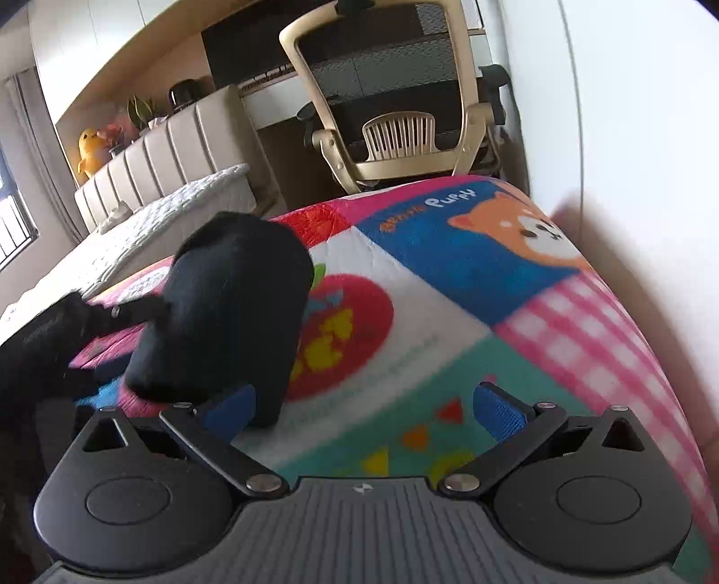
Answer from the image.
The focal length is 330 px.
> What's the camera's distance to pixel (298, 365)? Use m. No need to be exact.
Close to 0.21 meters.
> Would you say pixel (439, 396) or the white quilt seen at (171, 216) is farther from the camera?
The white quilt seen at (171, 216) lies farther out.
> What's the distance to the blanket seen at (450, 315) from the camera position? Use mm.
The blanket seen at (450, 315) sits about 207 millimeters away.
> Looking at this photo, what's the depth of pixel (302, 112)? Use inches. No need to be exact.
Somewhere near 34 inches.
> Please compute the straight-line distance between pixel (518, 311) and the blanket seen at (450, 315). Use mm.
~44 millimeters
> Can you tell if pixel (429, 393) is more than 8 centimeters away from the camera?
Yes.
